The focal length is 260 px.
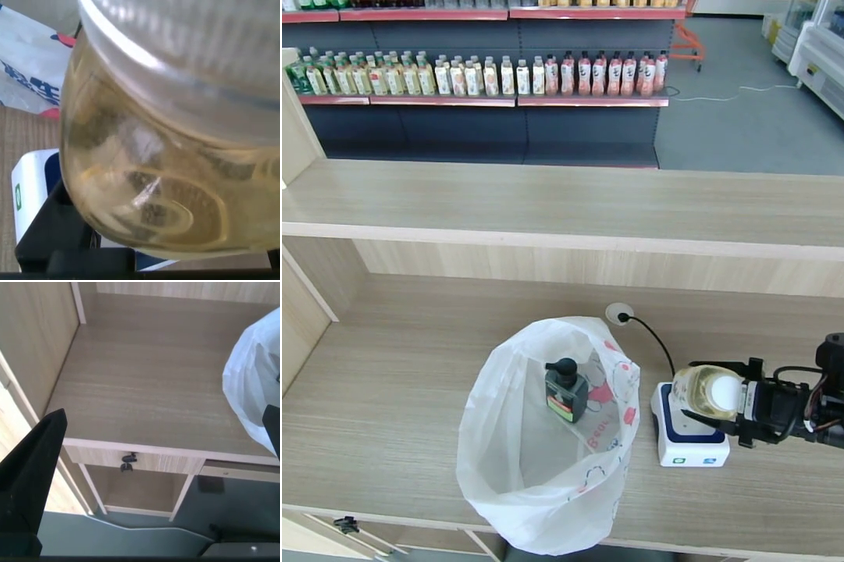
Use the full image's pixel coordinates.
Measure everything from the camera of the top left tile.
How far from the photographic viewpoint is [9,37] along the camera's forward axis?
16.3 centimetres

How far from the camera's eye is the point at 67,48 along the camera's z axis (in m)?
0.17

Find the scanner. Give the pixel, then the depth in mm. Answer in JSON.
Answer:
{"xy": [31, 206], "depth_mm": 157}

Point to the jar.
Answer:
[215, 155]

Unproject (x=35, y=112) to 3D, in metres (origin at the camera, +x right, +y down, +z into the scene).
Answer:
(-0.092, -0.025, 0.229)

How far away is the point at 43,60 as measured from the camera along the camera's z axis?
0.17 meters

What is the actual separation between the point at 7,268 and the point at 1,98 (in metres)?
0.13

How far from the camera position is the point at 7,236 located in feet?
0.61

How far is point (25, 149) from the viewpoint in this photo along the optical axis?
21.3 cm

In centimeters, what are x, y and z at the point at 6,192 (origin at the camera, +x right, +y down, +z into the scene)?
(-10.0, 4.0, 19.6)

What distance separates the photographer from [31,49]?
0.546 ft

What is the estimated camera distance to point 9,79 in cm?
19.6

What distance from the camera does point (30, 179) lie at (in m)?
0.16
